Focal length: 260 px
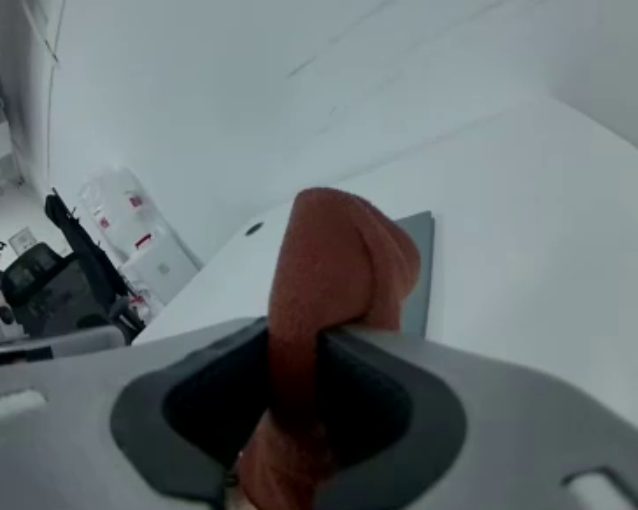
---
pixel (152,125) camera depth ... 88.7cm.
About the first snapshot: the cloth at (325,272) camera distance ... 10.4cm.
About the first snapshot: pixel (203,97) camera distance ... 70.5cm.
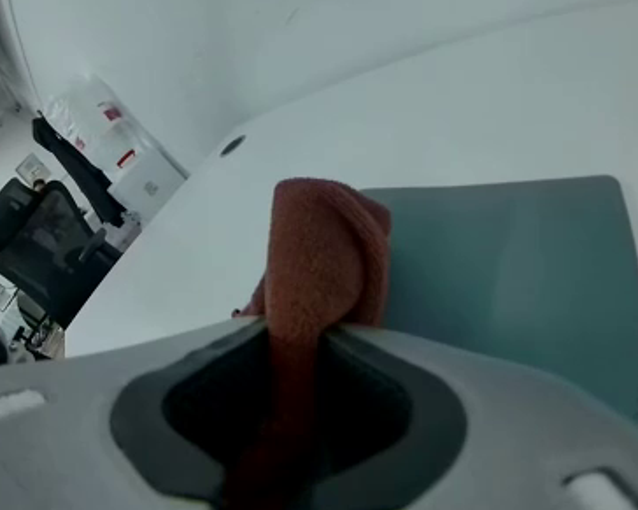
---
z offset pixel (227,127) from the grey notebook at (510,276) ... 57.8cm.
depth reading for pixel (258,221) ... 26.9cm.
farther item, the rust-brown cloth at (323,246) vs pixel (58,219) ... Pixel (58,219).
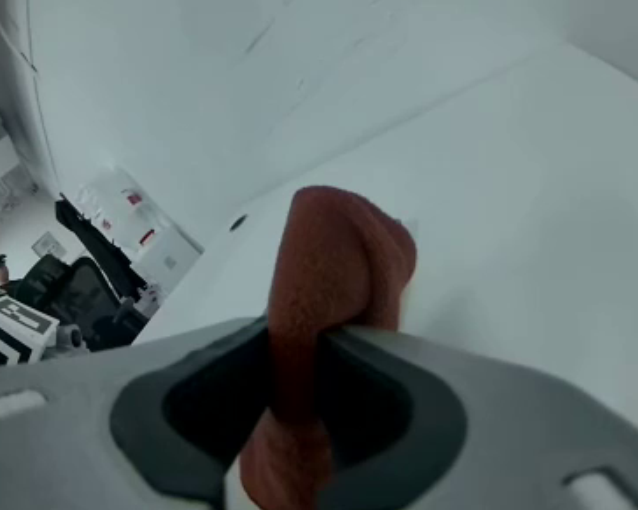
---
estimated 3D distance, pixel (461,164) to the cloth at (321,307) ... 26.8cm.
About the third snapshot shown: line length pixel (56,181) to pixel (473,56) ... 415.6cm.
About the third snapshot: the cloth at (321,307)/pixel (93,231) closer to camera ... The cloth at (321,307).
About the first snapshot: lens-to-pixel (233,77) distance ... 62.3cm.
